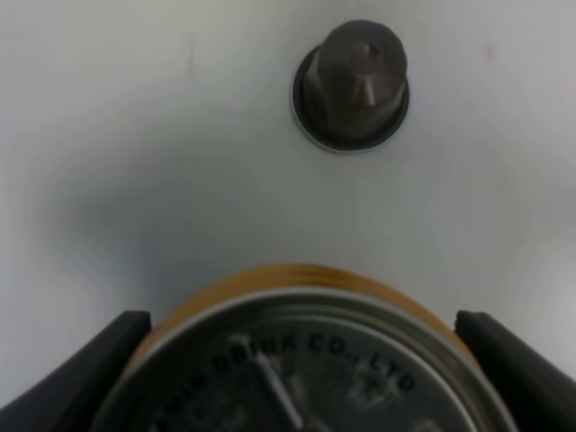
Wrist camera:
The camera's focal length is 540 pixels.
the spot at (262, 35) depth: 17 cm
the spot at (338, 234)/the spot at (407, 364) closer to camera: The spot at (407, 364)
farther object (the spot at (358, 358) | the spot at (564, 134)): The spot at (564, 134)
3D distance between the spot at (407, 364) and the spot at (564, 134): 12 cm
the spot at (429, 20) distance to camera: 17 cm
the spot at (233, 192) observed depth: 17 cm
